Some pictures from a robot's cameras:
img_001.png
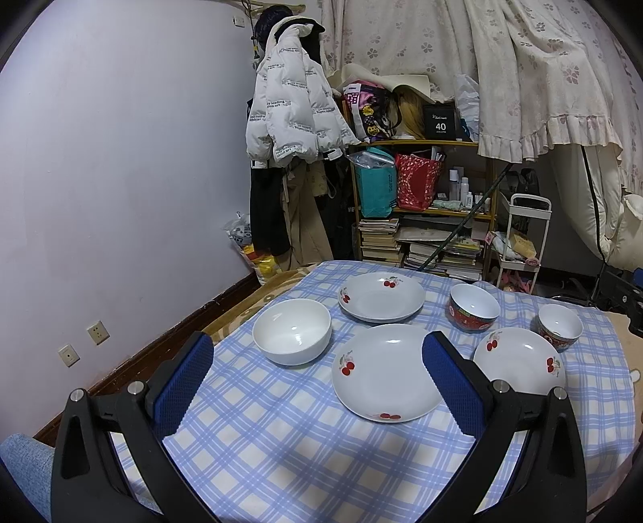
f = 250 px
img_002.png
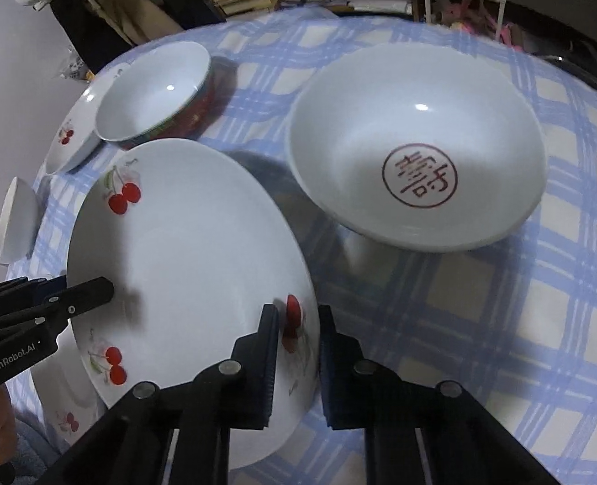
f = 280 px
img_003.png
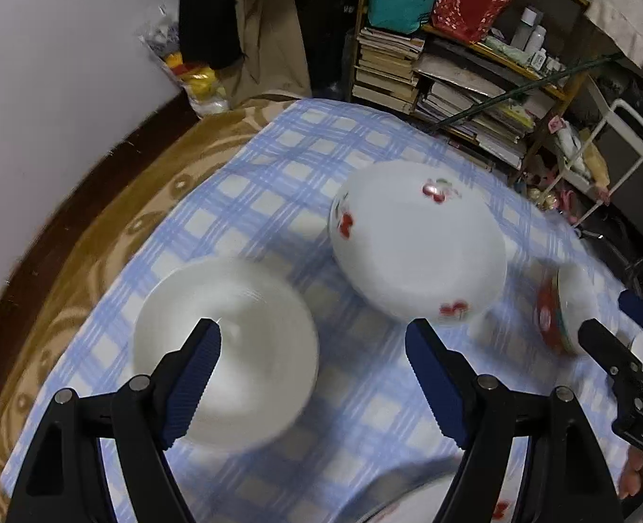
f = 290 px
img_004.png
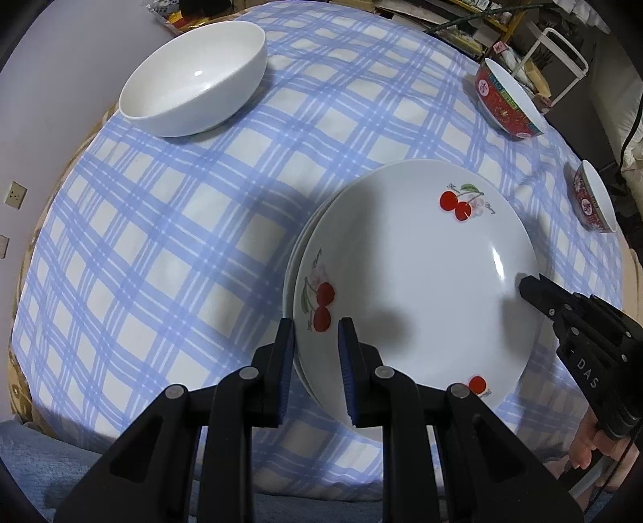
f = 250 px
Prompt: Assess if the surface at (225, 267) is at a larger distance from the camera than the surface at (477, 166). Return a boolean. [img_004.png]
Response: false

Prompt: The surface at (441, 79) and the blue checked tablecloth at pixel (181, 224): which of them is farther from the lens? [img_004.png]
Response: surface at (441, 79)

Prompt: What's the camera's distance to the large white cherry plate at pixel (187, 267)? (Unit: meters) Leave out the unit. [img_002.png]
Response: 0.154

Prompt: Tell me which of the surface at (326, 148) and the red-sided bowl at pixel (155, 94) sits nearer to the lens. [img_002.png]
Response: surface at (326, 148)

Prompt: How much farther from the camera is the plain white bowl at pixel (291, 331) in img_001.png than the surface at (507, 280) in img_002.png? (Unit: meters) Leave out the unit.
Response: 0.350

